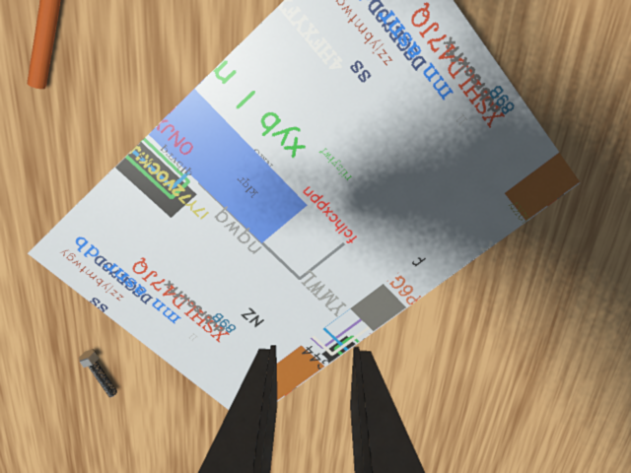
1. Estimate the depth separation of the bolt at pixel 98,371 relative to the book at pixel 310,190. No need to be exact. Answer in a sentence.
The bolt at pixel 98,371 is farther by 54 mm.
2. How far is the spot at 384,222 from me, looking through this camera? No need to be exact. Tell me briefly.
212 mm or so.
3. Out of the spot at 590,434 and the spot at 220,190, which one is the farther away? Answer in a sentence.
The spot at 590,434 is further away.
